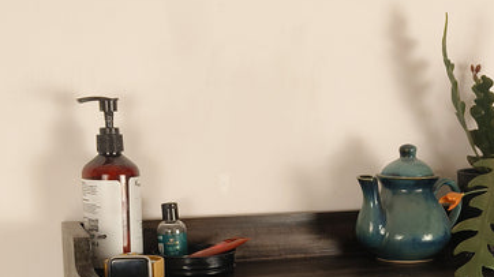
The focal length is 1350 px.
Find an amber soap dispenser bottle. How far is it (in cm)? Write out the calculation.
Location: (111, 193)
Edges: (104, 97), (115, 254)
Span in pixels = √((115 − 104)² + (254 − 97)²) = 157 px
Actual span ≈ 18.4 cm
Depth = focal length × actual span / span in pixels = 1350 × 18.4 / 157 = 158.2 cm
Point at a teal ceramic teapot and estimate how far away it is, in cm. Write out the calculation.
Location: (404, 210)
Edges: (400, 261), (410, 145)
Span in pixels = √((410 − 400)² + (261 − 145)²) = 116 px
Actual span ≈ 14.6 cm
Depth = focal length × actual span / span in pixels = 1350 × 14.6 / 116 = 169.9 cm
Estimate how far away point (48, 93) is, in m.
1.642
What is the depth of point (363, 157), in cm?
182.7
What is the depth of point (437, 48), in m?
1.842
